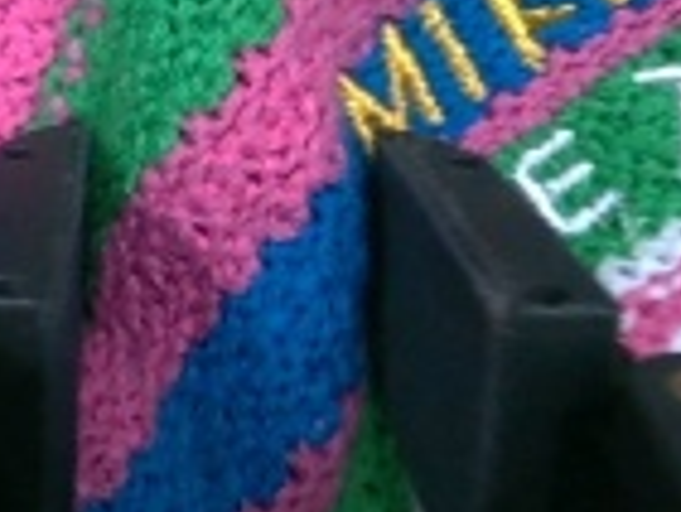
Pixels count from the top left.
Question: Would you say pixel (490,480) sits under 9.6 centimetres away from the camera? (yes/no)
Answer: yes

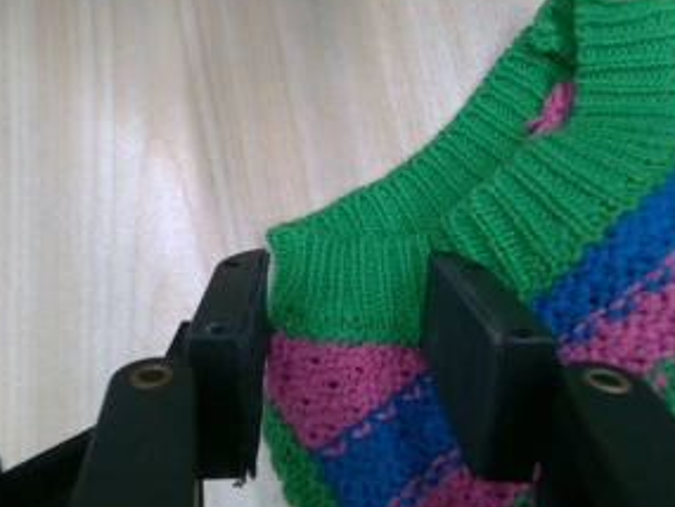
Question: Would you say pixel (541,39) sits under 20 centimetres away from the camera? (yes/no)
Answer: yes

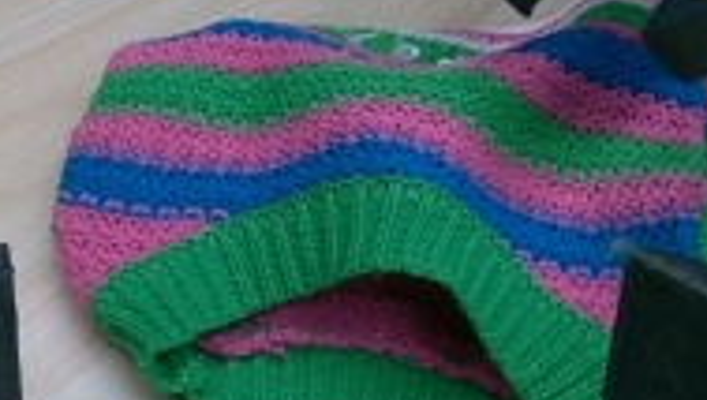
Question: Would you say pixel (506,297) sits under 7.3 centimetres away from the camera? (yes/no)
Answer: no

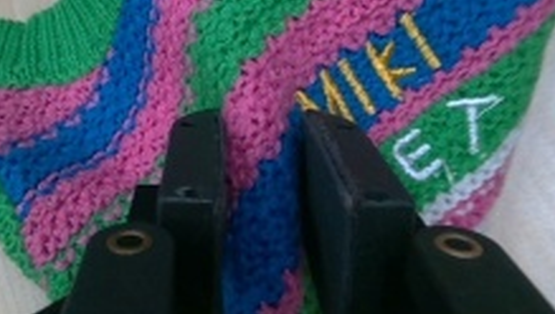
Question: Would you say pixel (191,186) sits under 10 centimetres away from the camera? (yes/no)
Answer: yes

